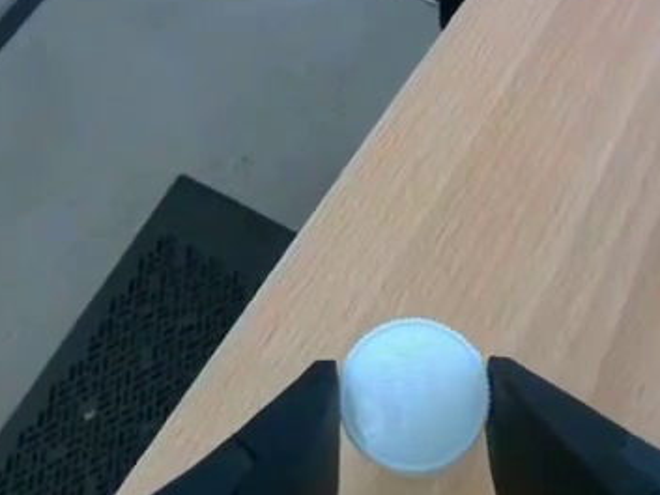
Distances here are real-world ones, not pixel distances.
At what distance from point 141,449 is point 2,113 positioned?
46.58 inches

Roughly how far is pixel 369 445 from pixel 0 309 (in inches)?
54.21

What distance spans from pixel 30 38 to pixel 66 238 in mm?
572

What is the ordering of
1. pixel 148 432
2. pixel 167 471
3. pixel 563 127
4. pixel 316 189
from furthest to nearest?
pixel 316 189
pixel 148 432
pixel 563 127
pixel 167 471

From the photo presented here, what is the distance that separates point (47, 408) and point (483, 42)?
588mm

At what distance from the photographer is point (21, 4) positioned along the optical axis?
1591mm

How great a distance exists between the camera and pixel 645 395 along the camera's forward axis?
150mm

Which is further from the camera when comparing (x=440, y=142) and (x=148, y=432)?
(x=148, y=432)

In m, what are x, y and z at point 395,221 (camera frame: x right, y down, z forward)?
(0.019, -0.007, 0.177)

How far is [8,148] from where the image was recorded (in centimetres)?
143.1

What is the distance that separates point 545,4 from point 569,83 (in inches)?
1.22

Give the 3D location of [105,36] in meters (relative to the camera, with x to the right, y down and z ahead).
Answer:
(-0.542, -0.509, 1.512)

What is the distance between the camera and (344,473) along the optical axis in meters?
0.153

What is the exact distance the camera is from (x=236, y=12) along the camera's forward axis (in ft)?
4.855

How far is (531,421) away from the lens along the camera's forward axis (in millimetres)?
79

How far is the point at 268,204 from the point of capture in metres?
1.277

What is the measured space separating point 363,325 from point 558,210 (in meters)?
0.065

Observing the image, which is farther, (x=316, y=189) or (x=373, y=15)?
(x=373, y=15)

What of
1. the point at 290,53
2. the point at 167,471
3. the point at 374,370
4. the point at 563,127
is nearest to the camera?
the point at 374,370

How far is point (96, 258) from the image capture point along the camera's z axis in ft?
4.237

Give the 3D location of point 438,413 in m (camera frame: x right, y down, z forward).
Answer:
(0.018, 0.027, 0.097)

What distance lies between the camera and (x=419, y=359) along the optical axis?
0.101 meters

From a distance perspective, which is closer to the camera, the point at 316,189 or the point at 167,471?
the point at 167,471
